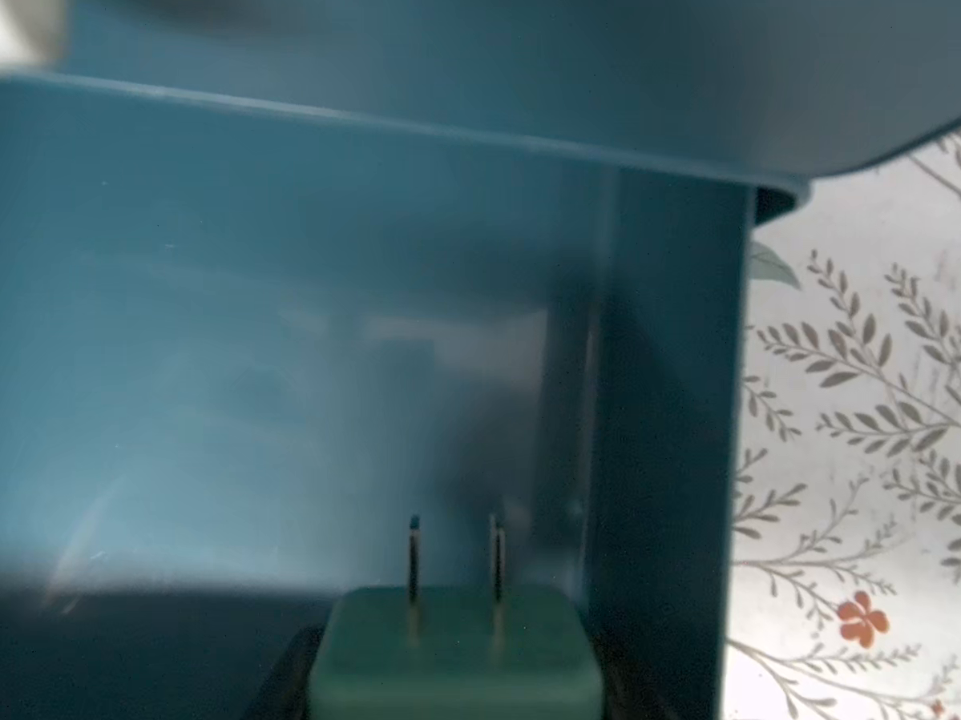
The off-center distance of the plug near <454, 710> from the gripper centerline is 0.2 centimeters left.
